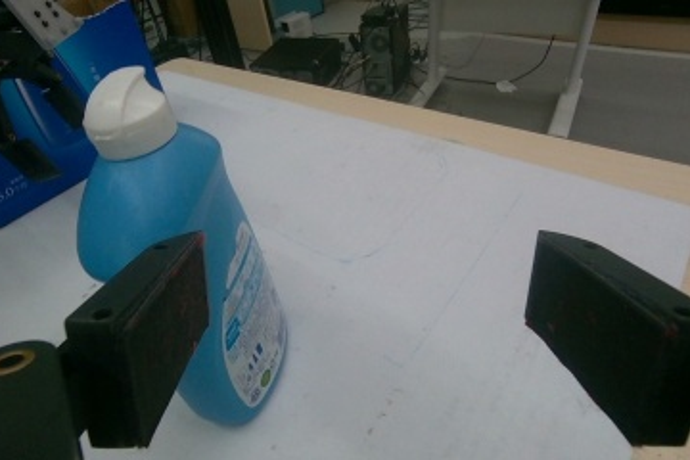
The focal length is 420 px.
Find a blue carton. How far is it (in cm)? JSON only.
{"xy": [2, 184], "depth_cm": 49.1}
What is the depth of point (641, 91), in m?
1.93
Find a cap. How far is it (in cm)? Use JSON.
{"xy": [129, 119], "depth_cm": 15.7}
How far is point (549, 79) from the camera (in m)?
2.12
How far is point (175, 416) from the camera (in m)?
0.30
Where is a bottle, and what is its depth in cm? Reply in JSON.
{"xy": [158, 194], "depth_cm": 17.1}
